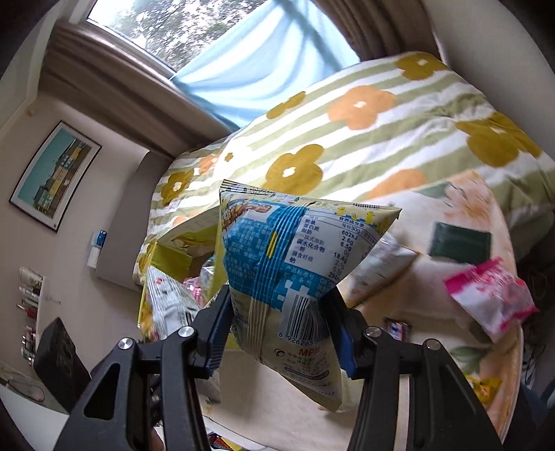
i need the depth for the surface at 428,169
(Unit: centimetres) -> 37.0cm
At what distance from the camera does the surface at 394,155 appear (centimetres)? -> 49.2cm
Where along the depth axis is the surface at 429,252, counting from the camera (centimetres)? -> 22.0cm
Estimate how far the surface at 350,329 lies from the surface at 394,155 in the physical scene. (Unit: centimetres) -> 57.2cm
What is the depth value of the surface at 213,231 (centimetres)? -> 41.9cm
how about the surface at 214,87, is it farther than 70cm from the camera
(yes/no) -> yes
